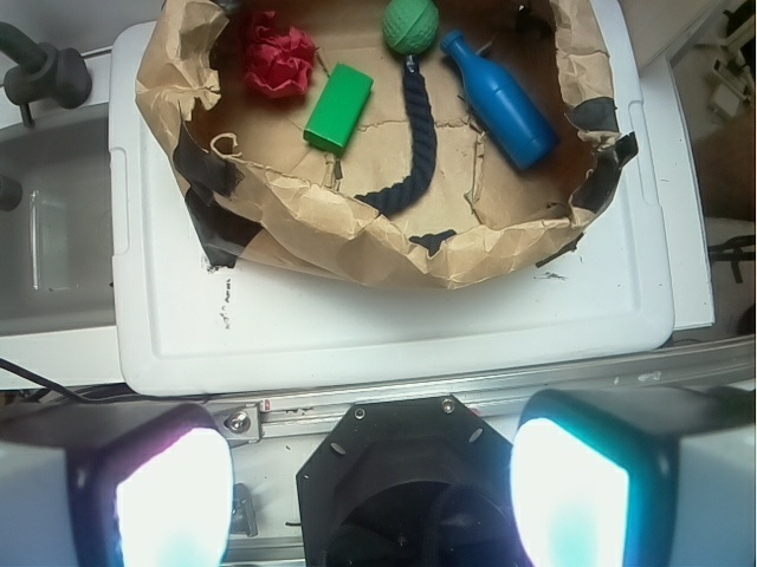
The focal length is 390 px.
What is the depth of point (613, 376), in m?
0.287
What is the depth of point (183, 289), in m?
0.296
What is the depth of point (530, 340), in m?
0.288
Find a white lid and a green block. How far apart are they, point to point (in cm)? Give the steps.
White lid: pixel (390, 338), depth ≈ 29.1 cm
Green block: pixel (338, 108), depth ≈ 27.7 cm
Difference in the image plane ≈ 17.1 cm
Depth difference = 29.1 - 27.7 = 1.4 cm
Total distance = sqrt(difference in the image plane^2 + depth difference^2) = sqrt(17.1^2 + 1.4^2) = 17.2 cm
